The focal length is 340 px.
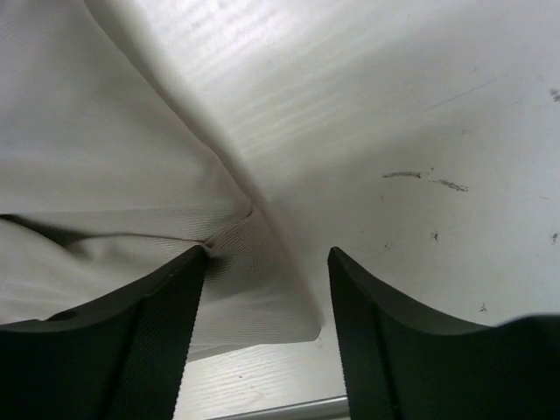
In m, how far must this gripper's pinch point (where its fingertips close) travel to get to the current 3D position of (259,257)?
0.013

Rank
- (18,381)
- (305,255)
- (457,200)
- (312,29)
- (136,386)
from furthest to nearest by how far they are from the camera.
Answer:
1. (305,255)
2. (457,200)
3. (312,29)
4. (136,386)
5. (18,381)

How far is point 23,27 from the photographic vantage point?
0.123 m

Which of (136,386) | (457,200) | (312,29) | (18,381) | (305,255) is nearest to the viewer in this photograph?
(18,381)

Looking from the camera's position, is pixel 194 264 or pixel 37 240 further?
pixel 37 240

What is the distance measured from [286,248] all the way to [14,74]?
0.133m

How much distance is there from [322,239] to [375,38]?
3.45 inches

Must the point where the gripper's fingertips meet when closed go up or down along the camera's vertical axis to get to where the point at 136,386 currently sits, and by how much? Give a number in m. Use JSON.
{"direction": "down", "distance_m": 0.023}

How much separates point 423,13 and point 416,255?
0.334 feet

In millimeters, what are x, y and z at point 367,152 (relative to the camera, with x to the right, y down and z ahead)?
(36, -26, 139)

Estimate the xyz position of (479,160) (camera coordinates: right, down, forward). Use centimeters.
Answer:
(8.0, -2.2, 13.6)

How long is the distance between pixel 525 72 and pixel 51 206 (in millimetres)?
197

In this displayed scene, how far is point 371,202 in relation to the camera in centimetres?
15.1

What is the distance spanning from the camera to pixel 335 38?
119mm

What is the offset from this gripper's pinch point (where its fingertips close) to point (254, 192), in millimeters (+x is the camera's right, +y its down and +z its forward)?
(-5, -27, 6)

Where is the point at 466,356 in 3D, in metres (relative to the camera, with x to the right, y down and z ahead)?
(0.025, 0.019, 0.045)

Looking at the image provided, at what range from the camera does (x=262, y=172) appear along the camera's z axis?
0.150m

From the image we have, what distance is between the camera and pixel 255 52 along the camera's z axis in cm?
12.4

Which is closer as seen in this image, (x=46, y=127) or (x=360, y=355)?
(x=360, y=355)

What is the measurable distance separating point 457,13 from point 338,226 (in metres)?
0.092

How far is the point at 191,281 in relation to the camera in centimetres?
12.5

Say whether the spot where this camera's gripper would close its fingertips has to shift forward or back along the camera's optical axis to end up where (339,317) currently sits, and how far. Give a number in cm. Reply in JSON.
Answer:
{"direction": "back", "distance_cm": 3.2}

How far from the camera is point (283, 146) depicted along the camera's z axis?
14.2cm

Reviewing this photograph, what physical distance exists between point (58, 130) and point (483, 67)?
0.534ft

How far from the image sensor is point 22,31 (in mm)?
124

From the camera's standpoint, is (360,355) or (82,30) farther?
(82,30)

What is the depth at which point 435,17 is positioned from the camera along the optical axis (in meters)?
0.112
